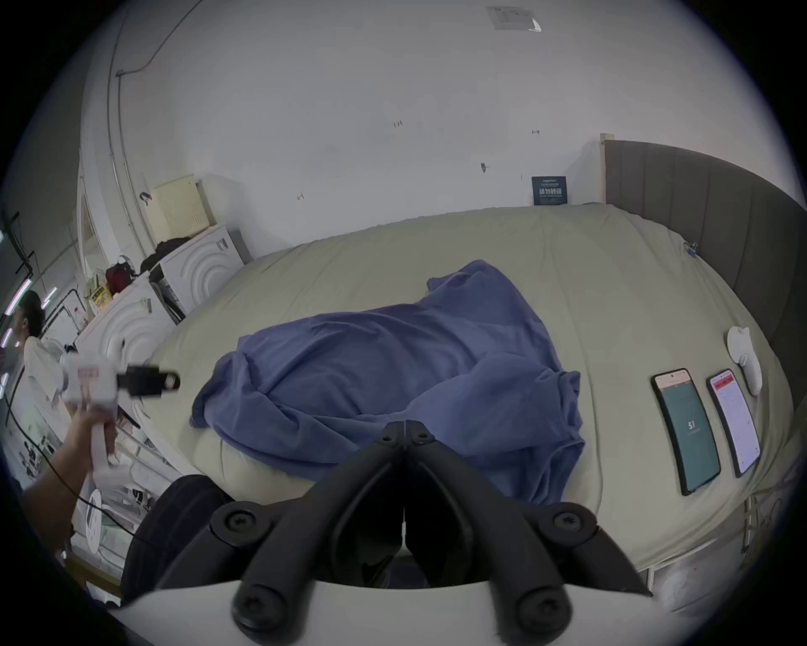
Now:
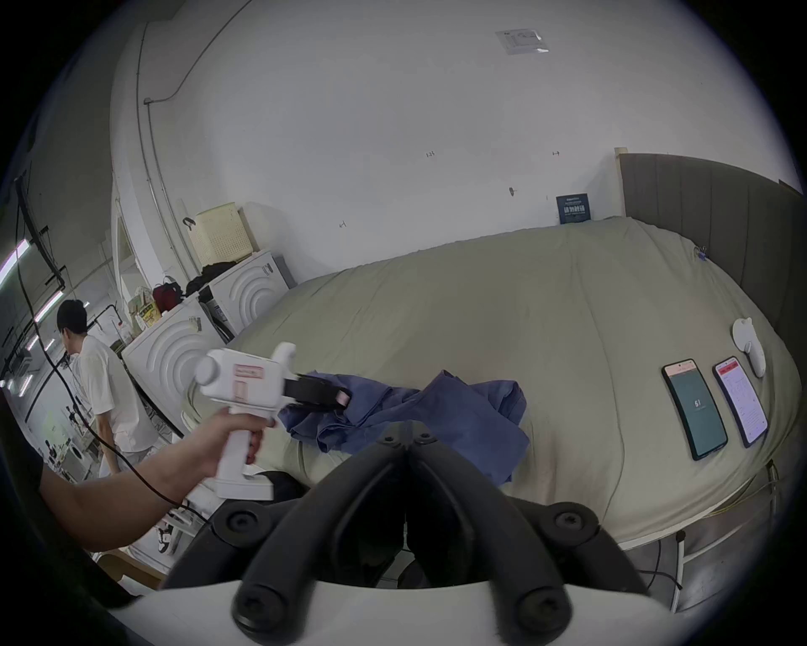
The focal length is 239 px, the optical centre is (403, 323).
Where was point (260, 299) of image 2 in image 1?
[213, 276]
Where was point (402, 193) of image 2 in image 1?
[365, 164]
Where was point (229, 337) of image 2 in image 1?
[180, 318]
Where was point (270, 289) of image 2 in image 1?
[224, 266]
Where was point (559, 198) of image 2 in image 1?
[534, 179]
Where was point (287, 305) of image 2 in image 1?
[237, 282]
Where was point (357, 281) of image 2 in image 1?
[309, 257]
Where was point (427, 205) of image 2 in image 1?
[391, 177]
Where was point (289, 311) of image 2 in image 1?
[237, 290]
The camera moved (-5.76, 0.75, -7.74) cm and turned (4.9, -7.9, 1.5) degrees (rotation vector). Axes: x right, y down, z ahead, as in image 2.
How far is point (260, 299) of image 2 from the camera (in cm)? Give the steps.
Match in image 1: (213, 276)
Lens distortion: too large to triangulate
Depth ≈ 139.3 cm
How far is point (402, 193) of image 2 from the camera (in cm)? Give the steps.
Match in image 1: (365, 164)
Lens distortion: too large to triangulate
Depth ≈ 114.1 cm
